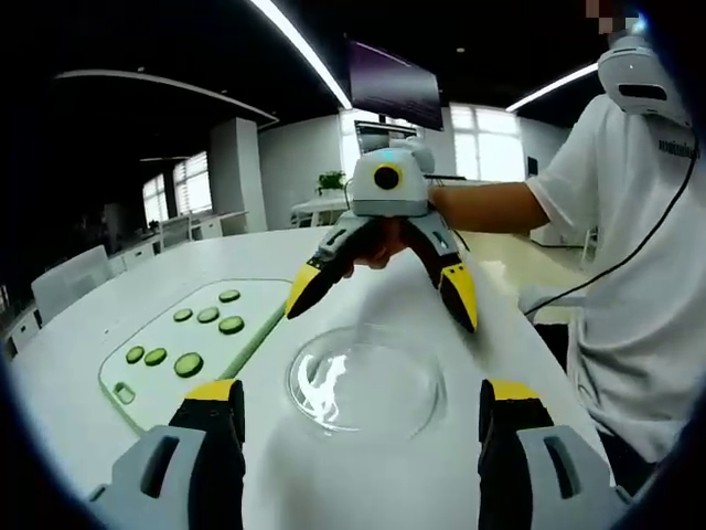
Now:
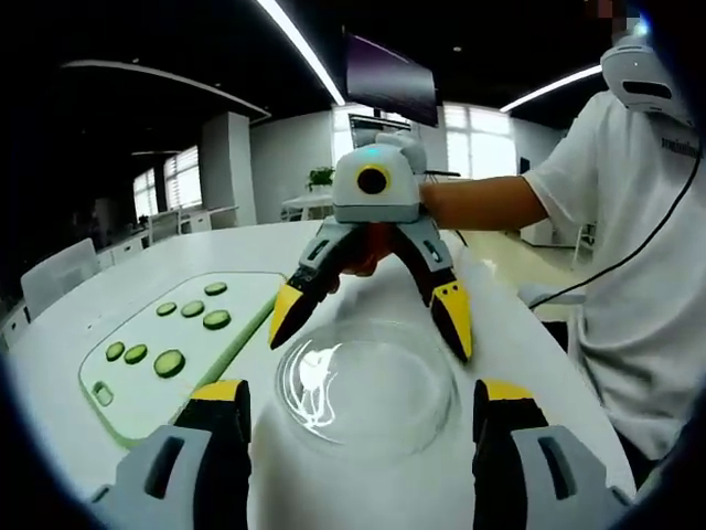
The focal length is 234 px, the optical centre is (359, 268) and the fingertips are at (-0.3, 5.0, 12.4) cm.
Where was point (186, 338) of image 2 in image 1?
[203, 342]
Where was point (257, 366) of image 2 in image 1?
[269, 367]
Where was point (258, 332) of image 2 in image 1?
[270, 337]
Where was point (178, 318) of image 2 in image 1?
[194, 324]
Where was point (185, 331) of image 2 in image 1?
[202, 336]
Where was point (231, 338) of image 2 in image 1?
[245, 342]
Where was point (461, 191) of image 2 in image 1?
[466, 195]
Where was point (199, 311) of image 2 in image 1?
[214, 317]
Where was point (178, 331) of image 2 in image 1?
[195, 336]
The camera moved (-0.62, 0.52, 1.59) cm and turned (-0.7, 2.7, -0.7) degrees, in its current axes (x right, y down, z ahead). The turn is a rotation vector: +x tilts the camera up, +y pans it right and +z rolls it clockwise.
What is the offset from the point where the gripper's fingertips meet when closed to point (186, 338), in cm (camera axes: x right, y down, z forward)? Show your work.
Same point in image 1: (203, 342)
Lens distortion: too large to triangulate
Depth ≈ 16.8 cm
Right of the camera ≈ -16.2 cm
Down from the camera ≈ 6.5 cm
Offset = (right, down, depth) - fingertips = (-16.2, 6.5, 16.8) - (-0.3, 5.0, 12.4) = (-15.9, 1.5, 4.4) cm
Would the fingertips close on that exact spot? no
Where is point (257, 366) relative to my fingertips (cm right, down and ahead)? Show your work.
Same point in image 1: (269, 367)
Lens distortion: too large to triangulate
Depth ≈ 15.2 cm
Right of the camera ≈ -7.6 cm
Down from the camera ≈ 7.3 cm
Offset = (right, down, depth) - fingertips = (-7.6, 7.3, 15.2) - (-0.3, 5.0, 12.4) = (-7.3, 2.3, 2.8) cm
Would the fingertips close on that exact spot? no
